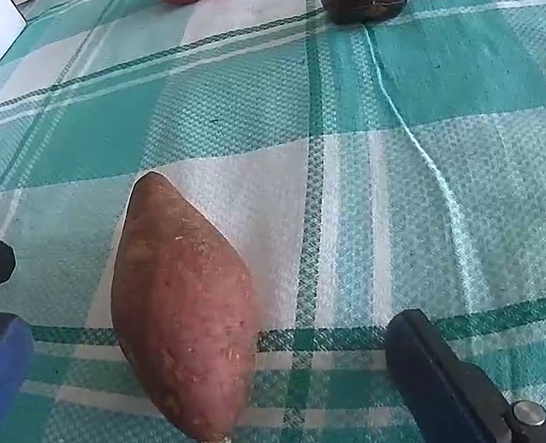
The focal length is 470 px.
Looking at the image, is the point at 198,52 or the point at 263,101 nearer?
the point at 263,101

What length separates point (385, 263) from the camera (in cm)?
13.5

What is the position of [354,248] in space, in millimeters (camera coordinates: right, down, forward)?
(25, 8, 141)

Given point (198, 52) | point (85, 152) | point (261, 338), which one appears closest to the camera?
point (261, 338)

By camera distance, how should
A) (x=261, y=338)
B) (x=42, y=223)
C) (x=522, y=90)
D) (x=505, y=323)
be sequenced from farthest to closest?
(x=42, y=223), (x=522, y=90), (x=261, y=338), (x=505, y=323)

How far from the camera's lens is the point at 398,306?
0.13 metres

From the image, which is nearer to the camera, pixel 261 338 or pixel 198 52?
pixel 261 338

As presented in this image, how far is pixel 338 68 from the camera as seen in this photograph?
0.635 feet

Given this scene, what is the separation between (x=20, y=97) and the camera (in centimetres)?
29.8

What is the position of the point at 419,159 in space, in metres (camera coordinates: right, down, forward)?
(0.051, -0.020, 0.154)

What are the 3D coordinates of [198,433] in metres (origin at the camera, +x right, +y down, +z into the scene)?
(-0.016, 0.050, 0.100)

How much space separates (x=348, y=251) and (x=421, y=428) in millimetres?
63

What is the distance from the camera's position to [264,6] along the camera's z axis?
0.26 metres

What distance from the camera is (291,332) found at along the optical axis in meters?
0.13

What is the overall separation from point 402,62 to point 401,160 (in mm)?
57

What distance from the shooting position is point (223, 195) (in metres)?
0.17

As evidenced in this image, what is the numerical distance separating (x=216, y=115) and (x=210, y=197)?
4.9 centimetres

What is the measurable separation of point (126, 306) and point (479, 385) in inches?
3.31

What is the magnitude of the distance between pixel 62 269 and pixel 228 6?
0.19 metres

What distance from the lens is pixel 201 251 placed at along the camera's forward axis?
119 millimetres

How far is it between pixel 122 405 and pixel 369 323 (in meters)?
0.08

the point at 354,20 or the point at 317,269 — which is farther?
the point at 354,20

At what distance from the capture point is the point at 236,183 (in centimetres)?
17.5
